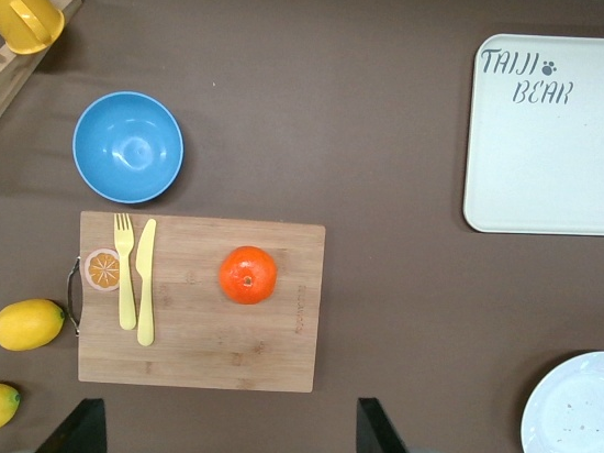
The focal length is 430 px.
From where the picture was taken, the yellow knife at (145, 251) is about 23 inches away.
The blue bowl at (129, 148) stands 2 inches high.
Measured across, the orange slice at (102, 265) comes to 2 inches.
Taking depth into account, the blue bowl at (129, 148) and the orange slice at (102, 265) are 6 inches apart.
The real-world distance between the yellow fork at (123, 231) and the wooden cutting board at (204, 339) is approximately 7 inches.
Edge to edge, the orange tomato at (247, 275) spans 3 inches.
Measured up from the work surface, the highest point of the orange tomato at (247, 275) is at 3 inches.
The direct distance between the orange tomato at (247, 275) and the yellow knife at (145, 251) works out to 6 inches.
